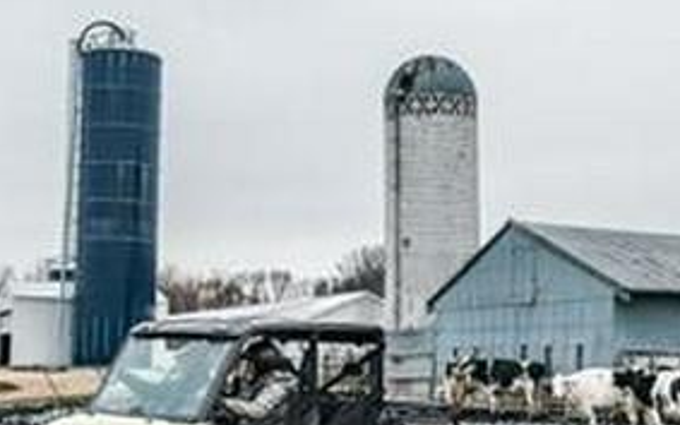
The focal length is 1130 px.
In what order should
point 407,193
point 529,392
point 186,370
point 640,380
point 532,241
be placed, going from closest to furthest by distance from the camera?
point 186,370, point 640,380, point 529,392, point 532,241, point 407,193

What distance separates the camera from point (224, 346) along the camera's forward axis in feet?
30.8

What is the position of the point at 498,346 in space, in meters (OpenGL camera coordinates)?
(4.78, -4.06, -33.67)

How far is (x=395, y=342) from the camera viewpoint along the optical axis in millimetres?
36829

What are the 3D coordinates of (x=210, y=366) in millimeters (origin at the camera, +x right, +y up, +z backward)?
(-1062, -1269, -9343)

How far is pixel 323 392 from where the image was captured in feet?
31.9

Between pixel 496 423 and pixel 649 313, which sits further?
pixel 649 313

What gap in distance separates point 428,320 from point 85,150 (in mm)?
24181

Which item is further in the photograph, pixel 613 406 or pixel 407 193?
pixel 407 193

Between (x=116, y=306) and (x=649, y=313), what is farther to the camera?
(x=116, y=306)

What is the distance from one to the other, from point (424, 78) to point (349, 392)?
98.8 ft

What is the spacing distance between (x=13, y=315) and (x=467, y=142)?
32.7 meters

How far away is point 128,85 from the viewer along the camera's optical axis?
5624cm

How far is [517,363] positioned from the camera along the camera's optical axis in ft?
91.5

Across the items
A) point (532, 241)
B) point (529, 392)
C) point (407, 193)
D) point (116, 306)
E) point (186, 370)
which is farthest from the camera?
point (116, 306)

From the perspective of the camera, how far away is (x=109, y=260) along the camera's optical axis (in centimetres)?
5563

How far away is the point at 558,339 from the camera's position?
102 feet

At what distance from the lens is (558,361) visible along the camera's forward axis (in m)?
30.8

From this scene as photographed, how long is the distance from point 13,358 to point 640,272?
1629 inches

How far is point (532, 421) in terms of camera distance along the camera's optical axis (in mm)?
25612

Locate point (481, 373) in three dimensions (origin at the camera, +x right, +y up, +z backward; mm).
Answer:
(3656, -4153, -28805)

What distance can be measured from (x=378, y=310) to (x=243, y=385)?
1187 inches

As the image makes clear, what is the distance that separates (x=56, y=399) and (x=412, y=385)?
35.9ft
